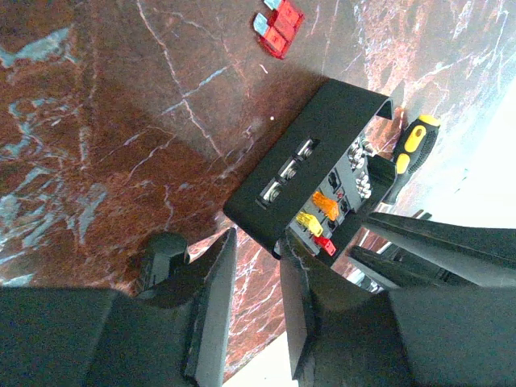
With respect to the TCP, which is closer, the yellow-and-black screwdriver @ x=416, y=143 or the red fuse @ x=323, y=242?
red fuse

